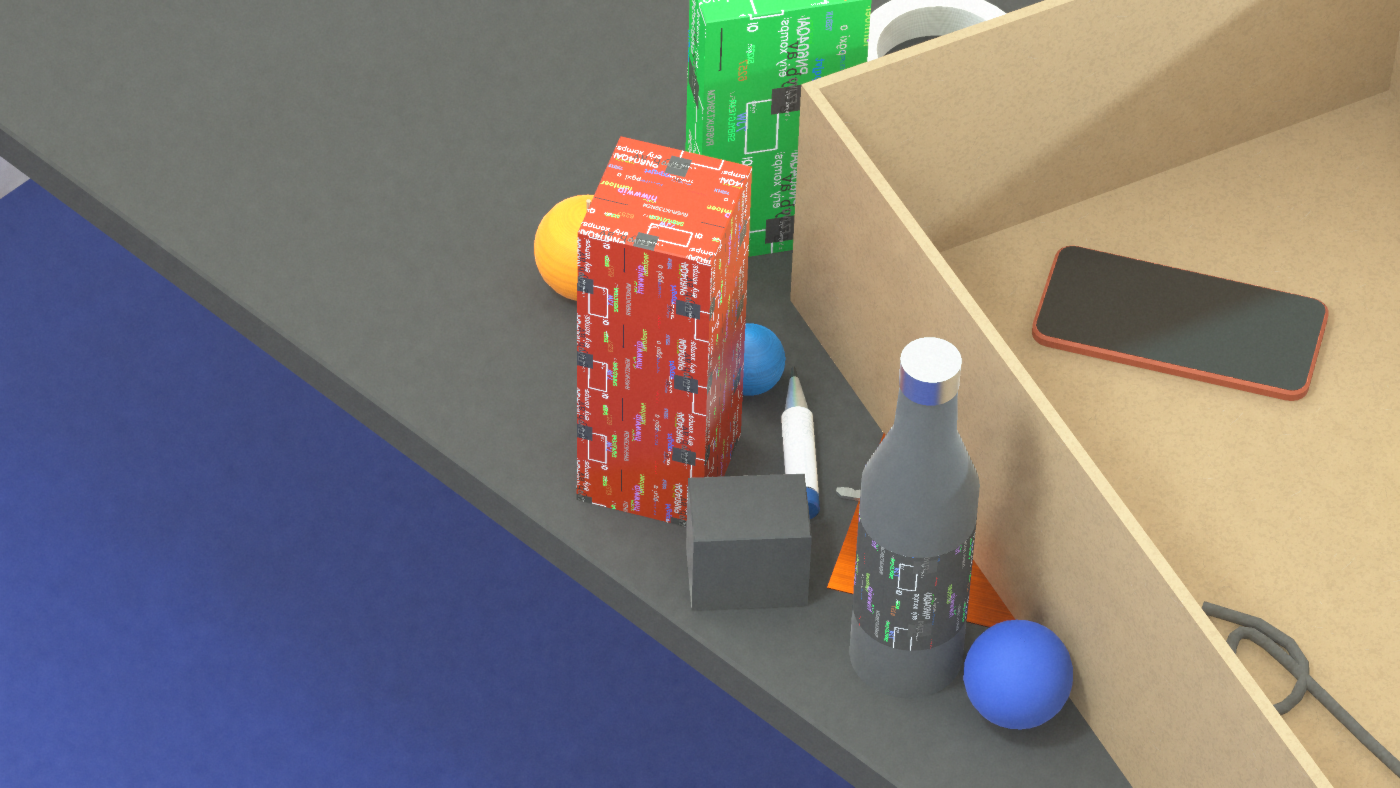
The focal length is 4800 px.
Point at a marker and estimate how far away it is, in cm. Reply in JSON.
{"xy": [800, 441], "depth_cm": 260.4}
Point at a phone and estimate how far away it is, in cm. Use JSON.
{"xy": [1181, 322], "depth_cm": 267.7}
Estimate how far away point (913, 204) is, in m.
2.678
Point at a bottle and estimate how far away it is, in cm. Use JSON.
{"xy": [916, 535], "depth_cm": 241.1}
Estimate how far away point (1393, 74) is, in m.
2.804
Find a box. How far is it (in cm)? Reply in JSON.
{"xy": [660, 327], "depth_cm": 247.2}
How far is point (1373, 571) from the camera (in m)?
2.570
